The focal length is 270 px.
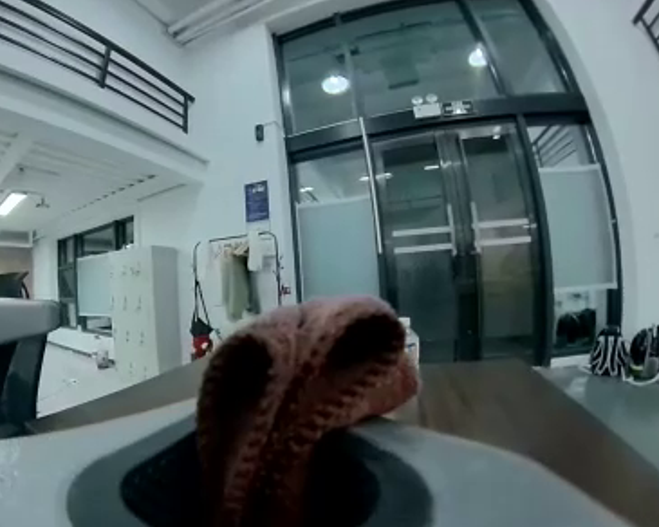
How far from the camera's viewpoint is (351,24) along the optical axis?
3.012 m

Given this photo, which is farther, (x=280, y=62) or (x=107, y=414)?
(x=280, y=62)

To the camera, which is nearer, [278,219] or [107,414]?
[107,414]

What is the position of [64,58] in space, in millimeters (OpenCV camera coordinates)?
(-2296, -1971, 1384)

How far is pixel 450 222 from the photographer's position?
8.951 ft

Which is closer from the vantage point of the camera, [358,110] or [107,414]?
[107,414]

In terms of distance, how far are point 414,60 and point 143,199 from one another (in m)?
4.001

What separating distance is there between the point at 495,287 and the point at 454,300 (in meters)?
0.424

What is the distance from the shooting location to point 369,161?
2.858 metres

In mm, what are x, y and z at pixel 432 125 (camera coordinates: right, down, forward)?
(1121, -1410, 2724)

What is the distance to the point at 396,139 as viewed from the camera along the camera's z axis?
111.80 inches

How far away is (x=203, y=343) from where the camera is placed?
2.548m

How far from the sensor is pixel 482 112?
255.2cm

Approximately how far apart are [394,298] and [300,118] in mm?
2387

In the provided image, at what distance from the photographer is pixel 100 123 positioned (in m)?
1.659

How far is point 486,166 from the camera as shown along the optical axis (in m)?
2.633

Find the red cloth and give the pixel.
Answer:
(298,376)

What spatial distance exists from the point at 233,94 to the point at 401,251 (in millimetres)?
2723
